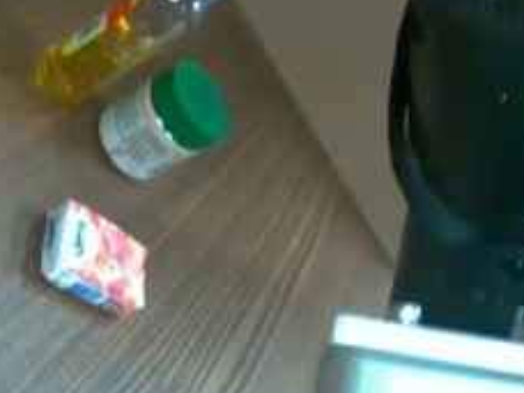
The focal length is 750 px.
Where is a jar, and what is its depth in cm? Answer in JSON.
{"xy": [166, 118], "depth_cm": 55.0}
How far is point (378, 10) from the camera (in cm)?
86.5
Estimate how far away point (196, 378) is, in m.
0.565
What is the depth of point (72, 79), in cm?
54.0
